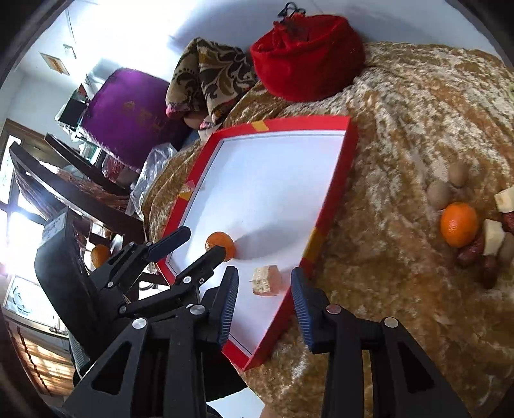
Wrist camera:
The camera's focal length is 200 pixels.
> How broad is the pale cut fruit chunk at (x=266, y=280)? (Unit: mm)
I'd say 28 millimeters.
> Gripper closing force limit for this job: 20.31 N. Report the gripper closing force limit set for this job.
The gripper closing force limit is 20.31 N.
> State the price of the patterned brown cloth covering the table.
can't tell from the photo
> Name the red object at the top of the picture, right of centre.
a red drawstring pouch
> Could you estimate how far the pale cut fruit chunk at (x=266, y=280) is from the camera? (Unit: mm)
It's roughly 164 millimeters from the lens.
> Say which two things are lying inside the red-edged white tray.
A small orange fruit and a pale chunk are lying in the tray.
